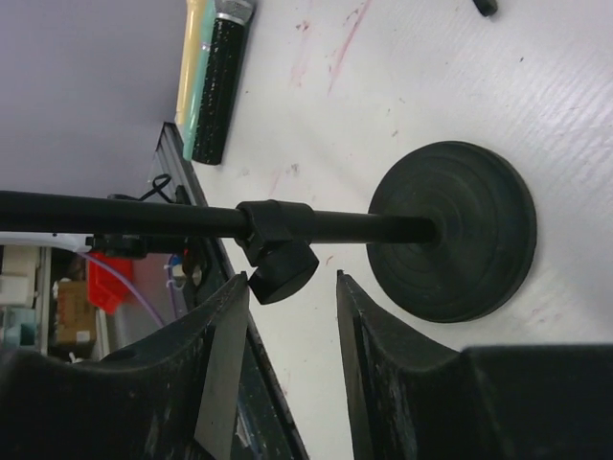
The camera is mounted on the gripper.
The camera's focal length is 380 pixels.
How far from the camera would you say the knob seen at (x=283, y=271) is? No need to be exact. 14 cm
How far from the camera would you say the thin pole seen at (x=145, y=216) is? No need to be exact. 12 cm
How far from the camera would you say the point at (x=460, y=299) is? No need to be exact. 22 cm
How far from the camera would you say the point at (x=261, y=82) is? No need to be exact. 46 cm
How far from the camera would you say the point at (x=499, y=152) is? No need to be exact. 22 cm
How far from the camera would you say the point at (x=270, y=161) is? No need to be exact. 43 cm
